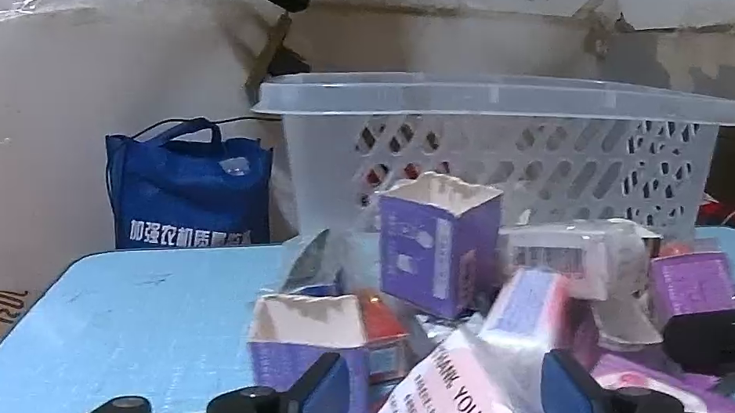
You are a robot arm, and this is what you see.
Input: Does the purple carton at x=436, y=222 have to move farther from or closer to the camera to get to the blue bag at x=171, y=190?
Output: farther
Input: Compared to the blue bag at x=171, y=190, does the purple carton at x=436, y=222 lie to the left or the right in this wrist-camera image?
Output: right
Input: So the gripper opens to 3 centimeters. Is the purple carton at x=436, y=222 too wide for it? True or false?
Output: true
